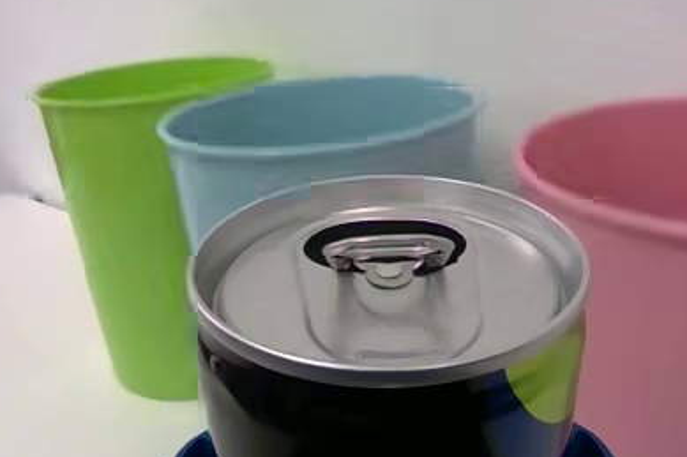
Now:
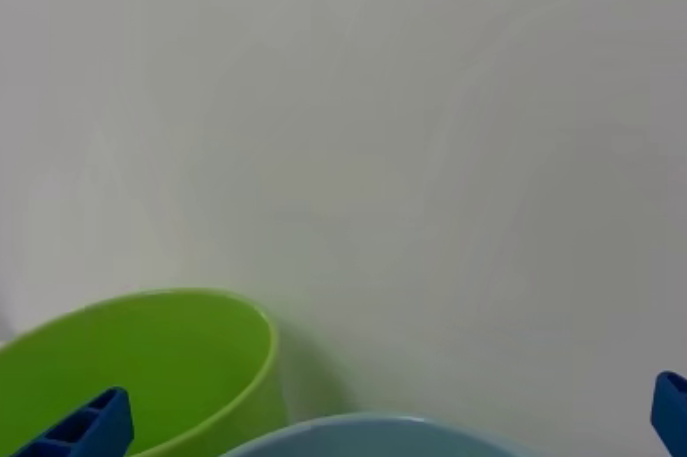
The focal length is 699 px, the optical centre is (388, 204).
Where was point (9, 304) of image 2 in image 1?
[25, 147]
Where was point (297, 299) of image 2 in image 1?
[285, 48]
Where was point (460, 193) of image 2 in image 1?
out of view
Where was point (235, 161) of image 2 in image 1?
out of view
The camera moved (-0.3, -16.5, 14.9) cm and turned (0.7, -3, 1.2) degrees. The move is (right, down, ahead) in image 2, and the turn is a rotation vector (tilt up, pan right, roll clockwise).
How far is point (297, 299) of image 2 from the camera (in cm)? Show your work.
In image 1: (285, 48)
Lens distortion: small
Without the rotation = (285, 48) rotated by (-0.7, 3, -1.2) degrees = (319, 60)
Shift in y = 60 − 299 = -239 px
Pixels from centre = 60 − 204 = -144 px
Depth = (focal length × move down − pixels from centre × move ahead) / shift = (699 × (-16.5) − (-144) × 14.9) / (-239) = (-11533.5 − (-2145.6)) / (-239) = -9387.9 / (-239) = 39.3 cm
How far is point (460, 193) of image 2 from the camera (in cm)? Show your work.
In image 1: out of view, so can't triangulate
Depth by eye ≈ 28.5 cm
